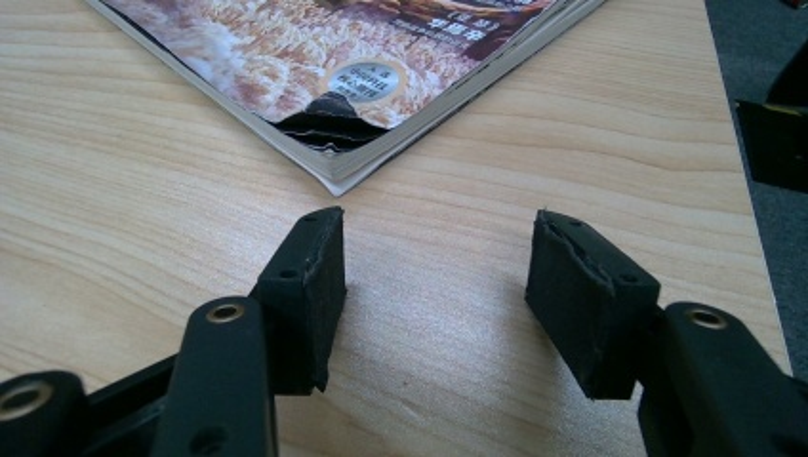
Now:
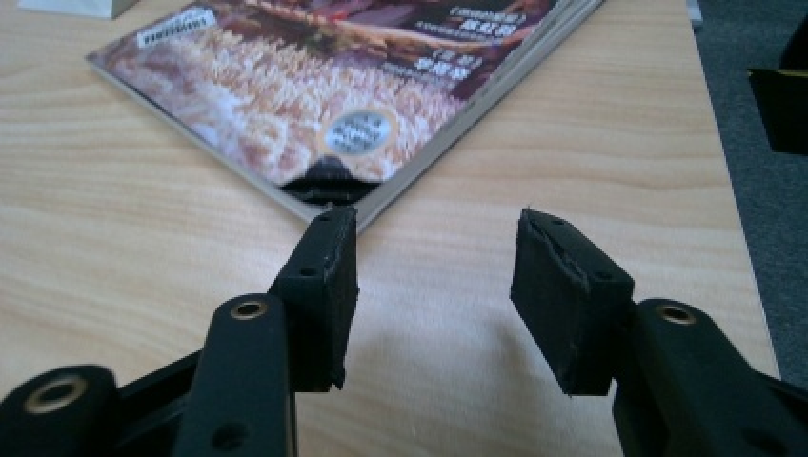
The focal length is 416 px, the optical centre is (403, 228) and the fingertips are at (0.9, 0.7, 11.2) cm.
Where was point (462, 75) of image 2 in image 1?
[477, 37]
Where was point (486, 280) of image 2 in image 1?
[494, 243]
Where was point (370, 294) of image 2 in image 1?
[366, 246]
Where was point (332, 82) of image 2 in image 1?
[340, 32]
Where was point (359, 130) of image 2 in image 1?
[365, 80]
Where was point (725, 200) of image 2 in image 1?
[737, 186]
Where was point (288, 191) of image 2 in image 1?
[284, 130]
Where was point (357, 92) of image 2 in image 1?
[365, 43]
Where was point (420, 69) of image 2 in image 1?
[433, 28]
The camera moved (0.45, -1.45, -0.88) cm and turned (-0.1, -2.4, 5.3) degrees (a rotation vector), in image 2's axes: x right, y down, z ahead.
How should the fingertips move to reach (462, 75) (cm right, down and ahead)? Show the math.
Same point in image 1: (477, 37)
Lens distortion: small
Corrected for the turn = (477, 37) rotated by (0.1, 2.4, -5.3) degrees = (477, 28)
Parallax in y = 28 - 75 = -47 px
Pixels from centre = 28 - 228 = -200 px
Depth = (focal length × move down - pixels from centre × move ahead) / parallax = (416 × (-1.45) - (-200) × (-0.88)) / (-47) = (-603.2 - 176) / (-47) = -779.2 / (-47) = 16.6 cm
Right of the camera = (x - centre x) × depth / focal length = (462 - 403) × 16.6 / 416 = 2.4 cm
Down from the camera = (y - centre y) × depth / focal length = (75 - 228) × 16.6 / 416 = -6.1 cm
Offset = (right, down, depth) - fingertips = (2.4, -6.1, 16.6) - (0.9, 0.7, 11.2) = (1.5, -6.8, 5.4) cm
Between the fingers? no
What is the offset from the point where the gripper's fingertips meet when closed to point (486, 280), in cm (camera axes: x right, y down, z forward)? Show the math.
Same point in image 1: (494, 243)
Lens distortion: small
Corrected for the turn = (494, 243) rotated by (0.1, 2.4, -5.3) degrees = (513, 233)
Parallax in y = 233 - 280 = -47 px
Pixels from centre = 233 - 228 = 5 px
Depth = (focal length × move down - pixels from centre × move ahead) / parallax = (416 × (-1.45) - 5 × (-0.88)) / (-47) = (-603.2 - (-4.4)) / (-47) = -598.8 / (-47) = 12.7 cm
Right of the camera = (x - centre x) × depth / focal length = (486 - 403) × 12.7 / 416 = 2.5 cm
Down from the camera = (y - centre y) × depth / focal length = (280 - 228) × 12.7 / 416 = 1.6 cm
Offset = (right, down, depth) - fingertips = (2.5, 1.6, 12.7) - (0.9, 0.7, 11.2) = (1.6, 0.9, 1.5) cm
Between the fingers? maybe
